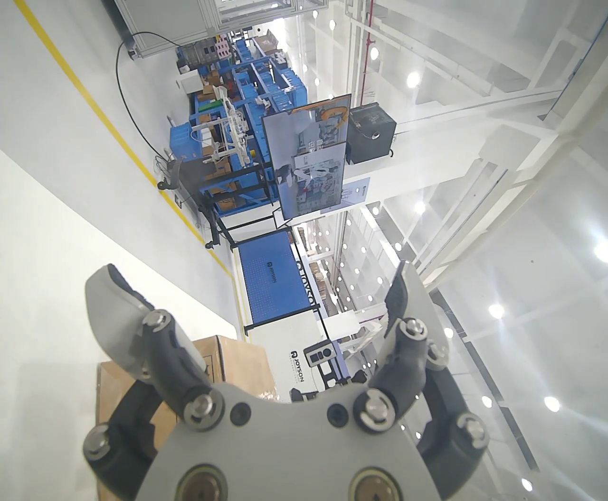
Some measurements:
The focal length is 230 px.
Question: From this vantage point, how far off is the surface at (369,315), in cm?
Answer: 632.1 cm.

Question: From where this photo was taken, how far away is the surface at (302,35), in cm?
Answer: 491.4 cm.

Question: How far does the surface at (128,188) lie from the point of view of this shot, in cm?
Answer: 153.8 cm.

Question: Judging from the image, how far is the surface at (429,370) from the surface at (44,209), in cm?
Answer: 40.7 cm.

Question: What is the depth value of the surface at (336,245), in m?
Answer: 6.287 m.

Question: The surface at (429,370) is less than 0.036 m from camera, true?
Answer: No.

